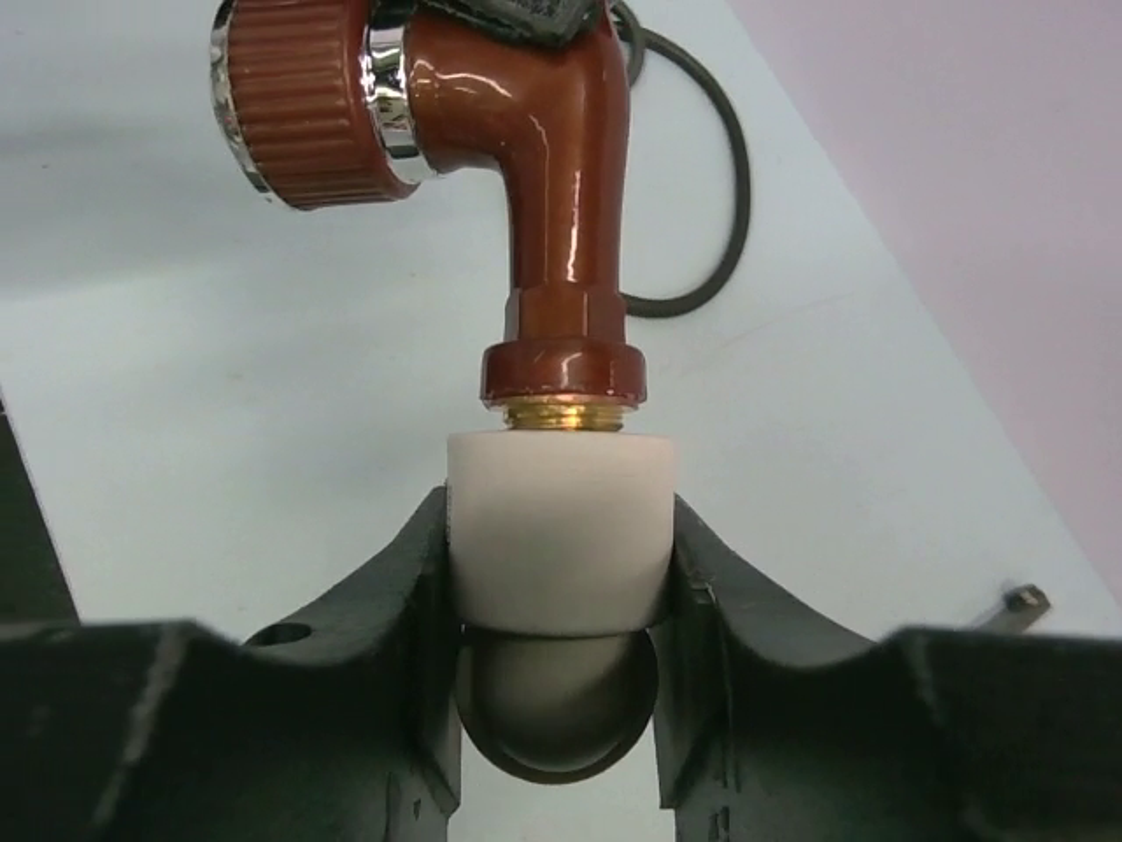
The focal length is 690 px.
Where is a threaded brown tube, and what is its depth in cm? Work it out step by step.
Pixel: (535, 114)
Endpoints: (515, 47), (536, 396)
Size in pixels = sqrt((536 - 515)**2 + (396 - 47)**2) = 350 px
Actual size ~ 5.6 cm
Distance = focal length * actual size / size in pixels = 690 * 5.6 / 350 = 11.0 cm
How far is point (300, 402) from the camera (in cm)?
36.5
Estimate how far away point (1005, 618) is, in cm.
51.4
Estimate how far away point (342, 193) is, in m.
0.12
